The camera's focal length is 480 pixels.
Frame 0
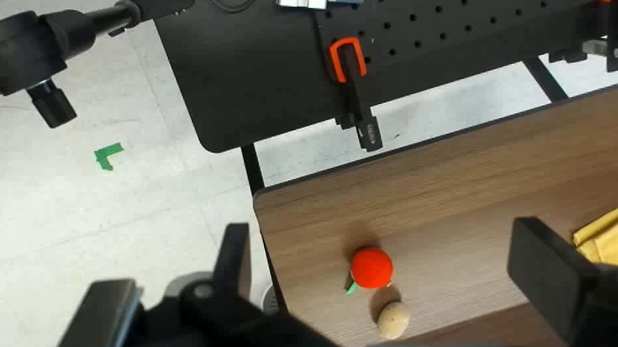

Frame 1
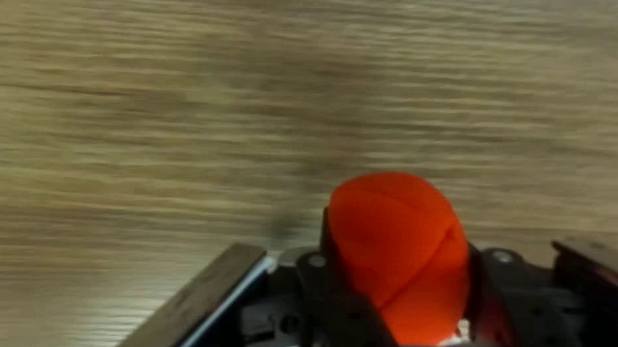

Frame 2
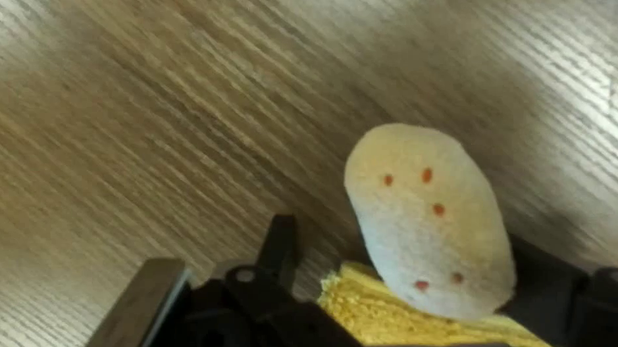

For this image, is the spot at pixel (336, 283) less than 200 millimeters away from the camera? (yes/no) yes
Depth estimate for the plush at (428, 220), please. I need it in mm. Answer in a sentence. The plush at (428, 220) appears at a camera distance of 126 millimeters.
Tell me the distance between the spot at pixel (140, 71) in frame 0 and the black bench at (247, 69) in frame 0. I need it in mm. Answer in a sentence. From the spot at pixel (140, 71) in frame 0 to the black bench at (247, 69) in frame 0 it is 830 millimeters.
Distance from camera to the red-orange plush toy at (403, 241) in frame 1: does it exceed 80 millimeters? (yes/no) yes
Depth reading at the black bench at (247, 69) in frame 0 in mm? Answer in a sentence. From where the picture was taken, the black bench at (247, 69) in frame 0 is about 471 millimeters away.
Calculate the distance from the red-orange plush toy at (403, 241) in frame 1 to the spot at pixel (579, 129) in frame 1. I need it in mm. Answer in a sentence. From the red-orange plush toy at (403, 241) in frame 1 to the spot at pixel (579, 129) in frame 1 it is 100 millimeters.
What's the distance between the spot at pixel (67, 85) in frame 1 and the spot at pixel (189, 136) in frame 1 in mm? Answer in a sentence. Going straight from the spot at pixel (67, 85) in frame 1 to the spot at pixel (189, 136) in frame 1 covers 43 millimeters.
